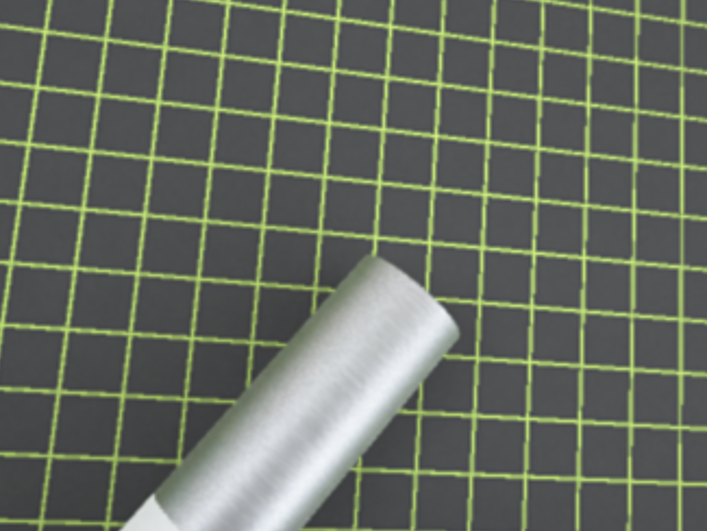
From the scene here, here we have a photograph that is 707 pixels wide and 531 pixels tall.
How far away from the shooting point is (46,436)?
145 millimetres

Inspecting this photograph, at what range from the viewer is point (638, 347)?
6.46 inches

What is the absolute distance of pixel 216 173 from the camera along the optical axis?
0.15 meters

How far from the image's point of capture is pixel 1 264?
147 mm

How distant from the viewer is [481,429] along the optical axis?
15.7cm

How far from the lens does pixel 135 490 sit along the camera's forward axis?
147 millimetres

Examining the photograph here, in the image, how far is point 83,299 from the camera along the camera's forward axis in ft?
0.49
